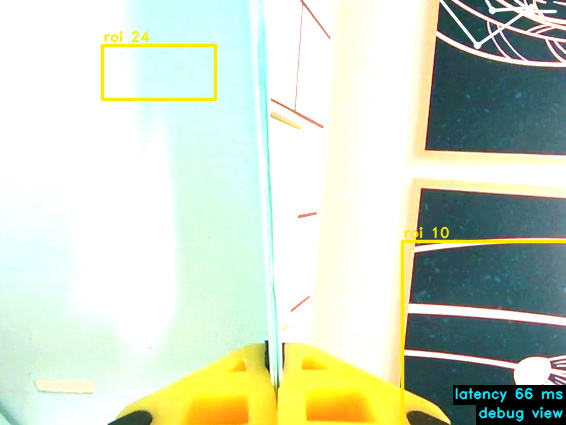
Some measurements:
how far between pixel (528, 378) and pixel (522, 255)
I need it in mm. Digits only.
136
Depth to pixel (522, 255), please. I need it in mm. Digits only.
448
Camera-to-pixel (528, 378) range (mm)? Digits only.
451
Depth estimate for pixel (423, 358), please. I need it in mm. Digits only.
486
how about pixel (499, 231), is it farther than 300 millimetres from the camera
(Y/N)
Y.
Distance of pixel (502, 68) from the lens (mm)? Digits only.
446
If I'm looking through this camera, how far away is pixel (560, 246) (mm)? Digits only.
436
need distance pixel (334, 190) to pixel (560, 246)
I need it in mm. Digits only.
249
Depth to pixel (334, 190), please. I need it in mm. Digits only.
510
